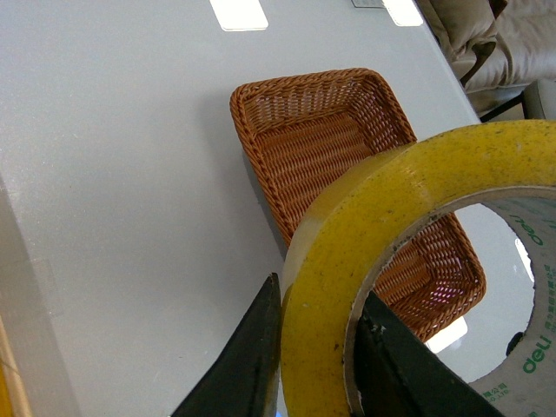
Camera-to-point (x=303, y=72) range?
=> 52.3 cm
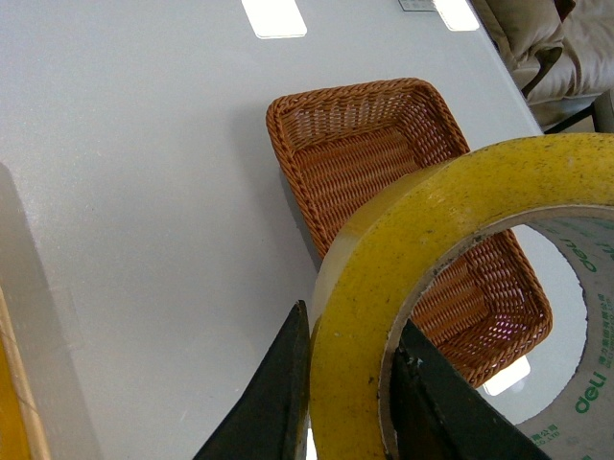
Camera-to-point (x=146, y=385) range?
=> 32.0 cm
